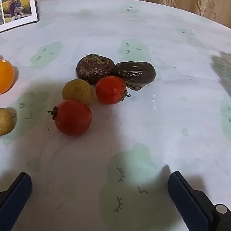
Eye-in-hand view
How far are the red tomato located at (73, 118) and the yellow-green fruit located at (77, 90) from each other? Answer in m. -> Estimated: 0.030 m.
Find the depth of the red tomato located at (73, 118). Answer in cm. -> 12.2 cm, roughly.
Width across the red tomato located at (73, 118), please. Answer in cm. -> About 2.9 cm across.
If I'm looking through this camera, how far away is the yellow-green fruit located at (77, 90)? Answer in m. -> Approximately 0.140 m.
